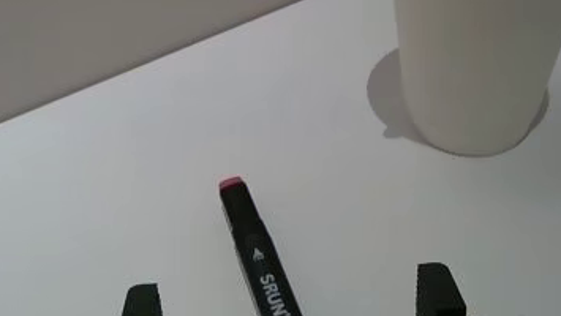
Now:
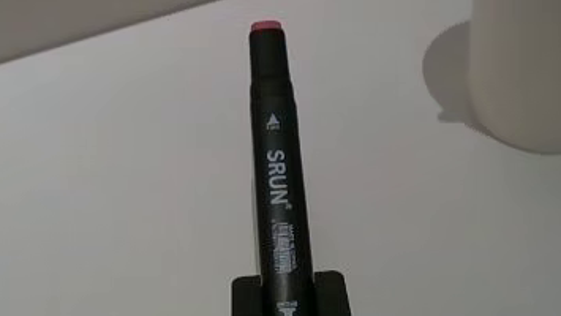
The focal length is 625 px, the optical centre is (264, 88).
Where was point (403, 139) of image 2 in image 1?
[353, 157]
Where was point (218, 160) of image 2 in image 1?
[189, 195]
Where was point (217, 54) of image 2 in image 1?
[181, 99]
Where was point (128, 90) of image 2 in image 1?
[103, 142]
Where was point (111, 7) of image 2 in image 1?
[81, 67]
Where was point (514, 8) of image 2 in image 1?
[427, 33]
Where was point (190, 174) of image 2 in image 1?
[164, 211]
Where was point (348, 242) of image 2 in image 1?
[309, 255]
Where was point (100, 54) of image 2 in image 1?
[74, 111]
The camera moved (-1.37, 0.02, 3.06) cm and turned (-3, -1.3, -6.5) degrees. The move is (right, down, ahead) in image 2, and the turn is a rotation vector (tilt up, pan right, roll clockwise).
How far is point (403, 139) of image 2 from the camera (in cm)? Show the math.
Match in image 1: (353, 157)
Lens distortion: small
Without the rotation = (353, 157) rotated by (3, 1.3, 6.5) degrees = (360, 135)
Parallax in x = 360 - 403 = -43 px
Pixels from centre = 360 - 264 = 96 px
Depth = (focal length * move right - pixels from centre * move ahead) / parallax = (625 * (-1.37) - 96 * 3.06) / (-43) = (-856.25 - 293.76) / (-43) = -1150.01 / (-43) = 26.7 cm
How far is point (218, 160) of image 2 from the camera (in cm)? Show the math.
Match in image 1: (189, 195)
Lens distortion: small
Without the rotation = (189, 195) rotated by (3, 1.3, 6.5) degrees = (194, 153)
Parallax in x = 194 - 218 = -24 px
Pixels from centre = 194 - 264 = -70 px
Depth = (focal length * move right - pixels from centre * move ahead) / parallax = (625 * (-1.37) - (-70) * 3.06) / (-24) = (-856.25 - (-214.2)) / (-24) = -642.05 / (-24) = 26.8 cm
